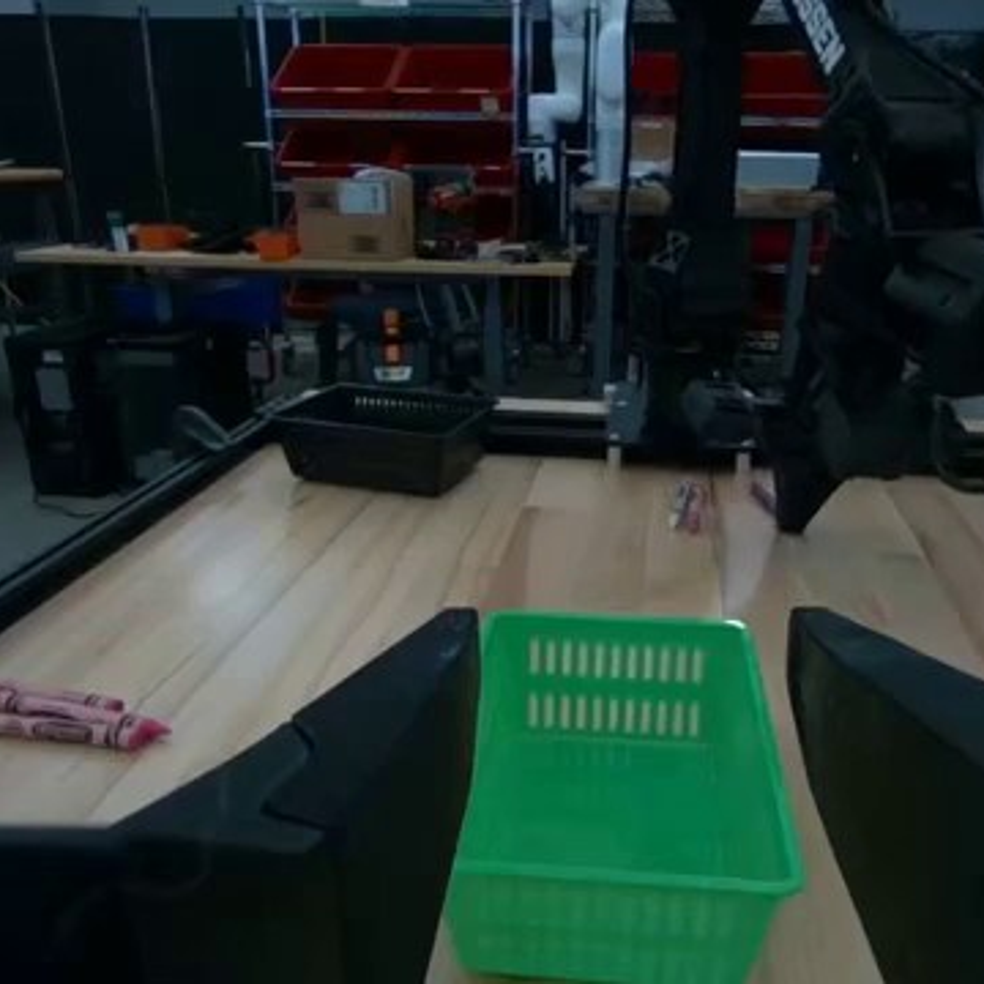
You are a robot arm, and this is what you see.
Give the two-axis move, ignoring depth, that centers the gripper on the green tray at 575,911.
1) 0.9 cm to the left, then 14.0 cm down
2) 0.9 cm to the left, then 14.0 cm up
1) 0.9 cm to the left, then 14.0 cm down
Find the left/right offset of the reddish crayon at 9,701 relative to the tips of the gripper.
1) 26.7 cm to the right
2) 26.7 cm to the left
2) 26.7 cm to the left
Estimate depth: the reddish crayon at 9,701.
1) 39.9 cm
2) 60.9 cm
1) 39.9 cm
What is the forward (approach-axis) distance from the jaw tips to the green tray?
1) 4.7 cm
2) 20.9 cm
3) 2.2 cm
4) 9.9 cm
4) 9.9 cm
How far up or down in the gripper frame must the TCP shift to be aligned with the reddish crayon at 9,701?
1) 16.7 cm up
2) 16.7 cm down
2) 16.7 cm down
